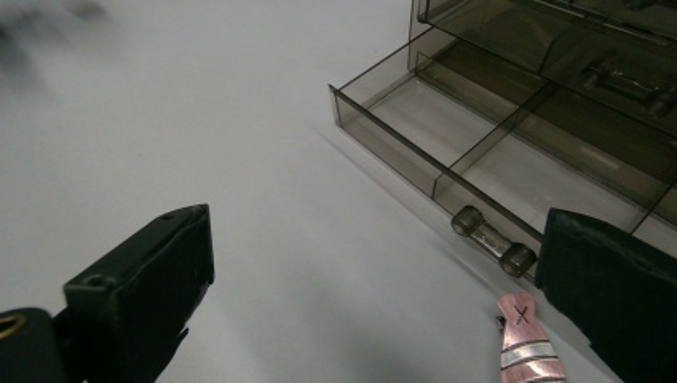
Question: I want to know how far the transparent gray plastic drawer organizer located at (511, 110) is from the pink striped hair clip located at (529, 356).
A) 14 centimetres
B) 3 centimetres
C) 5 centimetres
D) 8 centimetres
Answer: A) 14 centimetres

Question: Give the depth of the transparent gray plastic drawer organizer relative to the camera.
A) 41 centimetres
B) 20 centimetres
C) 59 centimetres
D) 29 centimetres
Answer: B) 20 centimetres

